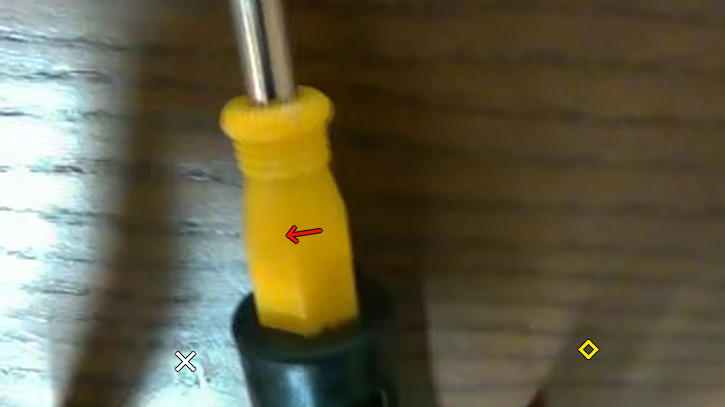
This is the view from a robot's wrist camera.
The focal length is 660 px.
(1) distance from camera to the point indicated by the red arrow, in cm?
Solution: Roughly 6.4 cm.
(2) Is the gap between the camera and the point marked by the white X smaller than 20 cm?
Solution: Yes.
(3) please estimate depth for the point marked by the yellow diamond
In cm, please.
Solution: Somewhere near 9.1 cm.
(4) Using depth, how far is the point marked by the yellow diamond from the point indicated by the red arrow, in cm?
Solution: My estimate is 4.9 cm.
